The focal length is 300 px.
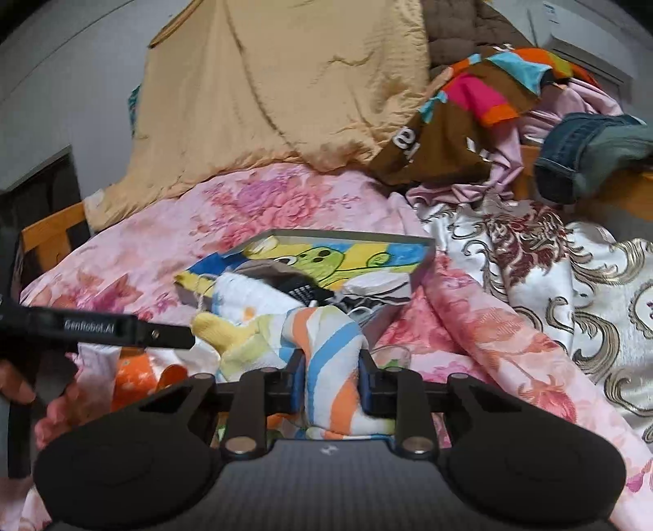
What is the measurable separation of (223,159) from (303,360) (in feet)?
2.764

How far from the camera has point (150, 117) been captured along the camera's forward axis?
3.128 ft

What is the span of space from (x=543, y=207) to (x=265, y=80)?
96.5cm

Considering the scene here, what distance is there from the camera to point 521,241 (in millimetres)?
303

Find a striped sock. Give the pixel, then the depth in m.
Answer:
(331,360), 0.118 m

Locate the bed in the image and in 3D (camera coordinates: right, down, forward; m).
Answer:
(469, 327), at (0.123, 0.038, 0.246)

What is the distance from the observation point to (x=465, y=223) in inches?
17.11

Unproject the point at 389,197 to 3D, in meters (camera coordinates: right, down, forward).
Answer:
(0.135, -0.199, 0.673)

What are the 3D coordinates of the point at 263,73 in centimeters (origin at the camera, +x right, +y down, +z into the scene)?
(-23.9, -74.4, 86.6)

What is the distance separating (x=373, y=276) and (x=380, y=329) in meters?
0.061

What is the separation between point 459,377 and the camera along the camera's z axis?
0.088m

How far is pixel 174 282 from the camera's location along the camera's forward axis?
496 mm

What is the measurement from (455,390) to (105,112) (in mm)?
1776

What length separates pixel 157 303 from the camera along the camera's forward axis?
43.9 centimetres

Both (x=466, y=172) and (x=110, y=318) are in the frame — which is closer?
(x=110, y=318)

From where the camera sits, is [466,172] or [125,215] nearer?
[466,172]

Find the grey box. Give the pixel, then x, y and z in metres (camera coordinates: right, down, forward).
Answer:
(425, 262), at (0.128, -0.030, 0.400)

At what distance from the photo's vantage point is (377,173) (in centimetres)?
67.6

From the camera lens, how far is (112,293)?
408 millimetres

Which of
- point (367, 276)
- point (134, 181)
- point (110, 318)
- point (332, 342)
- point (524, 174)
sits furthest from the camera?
point (134, 181)
